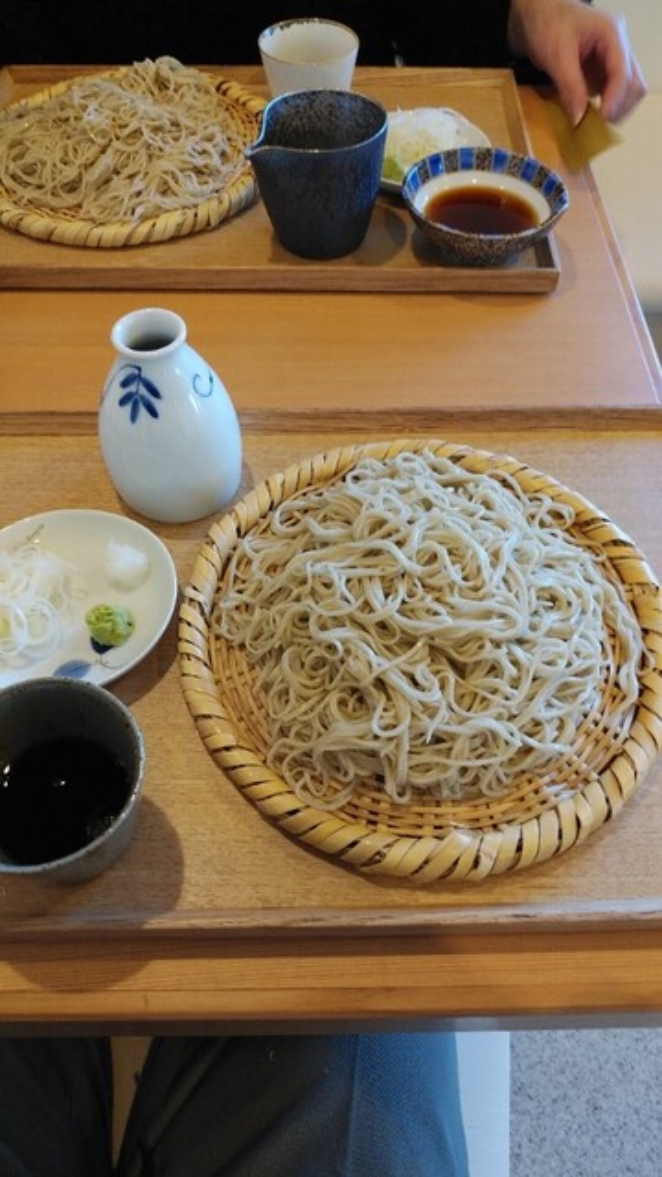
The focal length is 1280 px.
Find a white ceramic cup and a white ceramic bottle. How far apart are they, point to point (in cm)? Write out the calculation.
White ceramic cup: at (308, 56), depth ≈ 95.7 cm
White ceramic bottle: at (168, 422), depth ≈ 69.2 cm
Gap across the image ≈ 31.7 cm
Depth gap = 95.7 − 69.2 = 26.5 cm
Distance = √(gap across the image² + depth gap²) = √(31.7² + 26.5²) = 41.3 cm
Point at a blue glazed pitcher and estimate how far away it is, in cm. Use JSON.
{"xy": [320, 168], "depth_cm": 82.0}
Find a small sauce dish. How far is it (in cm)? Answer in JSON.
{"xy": [482, 203], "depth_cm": 90.4}
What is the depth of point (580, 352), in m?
0.84
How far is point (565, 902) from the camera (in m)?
0.61
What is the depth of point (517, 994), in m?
0.60
